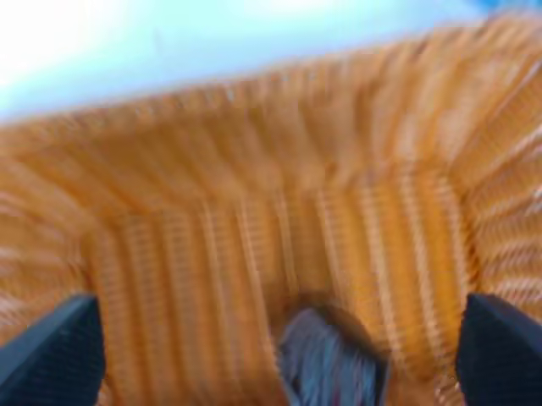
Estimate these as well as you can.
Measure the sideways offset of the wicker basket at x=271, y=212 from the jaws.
Left by 0.1 inches

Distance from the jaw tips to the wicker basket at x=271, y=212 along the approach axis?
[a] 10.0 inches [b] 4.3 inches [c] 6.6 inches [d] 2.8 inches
c

